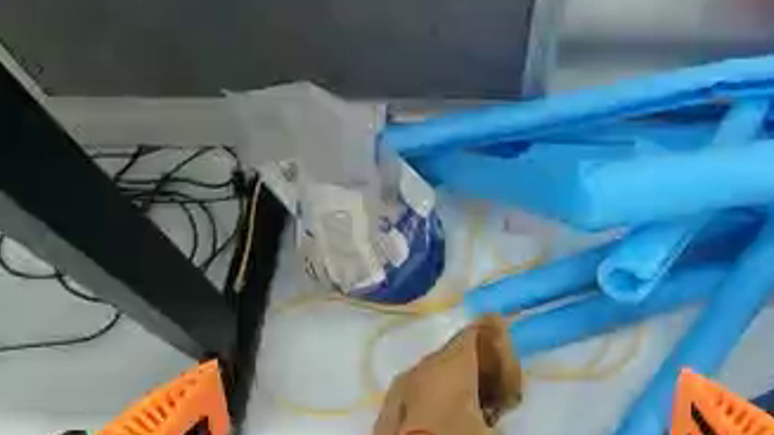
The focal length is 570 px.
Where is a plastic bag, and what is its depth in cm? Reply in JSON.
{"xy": [370, 235], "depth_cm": 77.9}
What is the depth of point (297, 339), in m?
0.92
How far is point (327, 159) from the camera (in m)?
0.72
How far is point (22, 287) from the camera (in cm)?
95.5
